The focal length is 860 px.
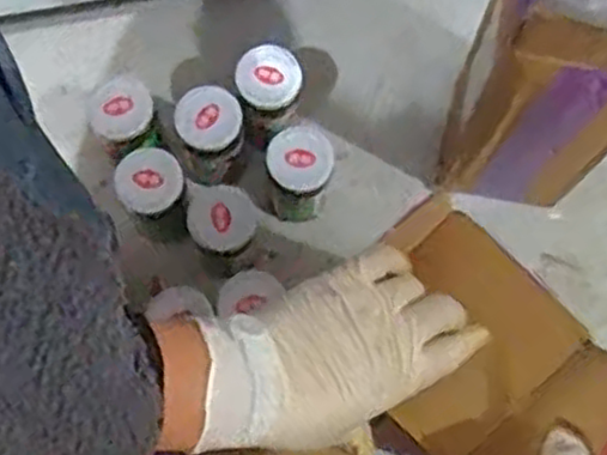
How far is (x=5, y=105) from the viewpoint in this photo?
16.66 inches

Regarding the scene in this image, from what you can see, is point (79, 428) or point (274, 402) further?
point (274, 402)

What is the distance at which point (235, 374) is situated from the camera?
41.3 cm

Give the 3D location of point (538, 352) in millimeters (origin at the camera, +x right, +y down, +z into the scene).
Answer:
(141, 75, 518)

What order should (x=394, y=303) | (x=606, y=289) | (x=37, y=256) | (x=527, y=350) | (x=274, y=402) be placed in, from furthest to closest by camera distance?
1. (x=606, y=289)
2. (x=527, y=350)
3. (x=394, y=303)
4. (x=274, y=402)
5. (x=37, y=256)

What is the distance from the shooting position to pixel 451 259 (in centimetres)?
54.4

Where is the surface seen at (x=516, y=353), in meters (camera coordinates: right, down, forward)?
(0.129, 0.077, 0.522)

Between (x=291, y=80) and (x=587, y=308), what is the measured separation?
1.185 ft

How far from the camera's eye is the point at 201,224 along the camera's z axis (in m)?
0.760

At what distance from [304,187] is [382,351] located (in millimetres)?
334

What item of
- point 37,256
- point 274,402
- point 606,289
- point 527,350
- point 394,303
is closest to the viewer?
point 37,256

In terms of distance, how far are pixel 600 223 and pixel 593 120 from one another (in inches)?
9.90

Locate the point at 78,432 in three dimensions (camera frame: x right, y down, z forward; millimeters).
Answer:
(-91, 83, 341)

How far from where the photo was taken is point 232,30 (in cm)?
90.6

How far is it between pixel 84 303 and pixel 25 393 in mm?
41

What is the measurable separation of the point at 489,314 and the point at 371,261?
9.8cm

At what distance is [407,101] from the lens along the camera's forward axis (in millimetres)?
892

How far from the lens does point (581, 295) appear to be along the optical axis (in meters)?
0.844

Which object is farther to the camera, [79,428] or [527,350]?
[527,350]

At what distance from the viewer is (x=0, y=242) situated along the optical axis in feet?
1.069

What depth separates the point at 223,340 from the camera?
16.21 inches

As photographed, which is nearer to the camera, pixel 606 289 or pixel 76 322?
pixel 76 322

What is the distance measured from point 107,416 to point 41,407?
0.029m
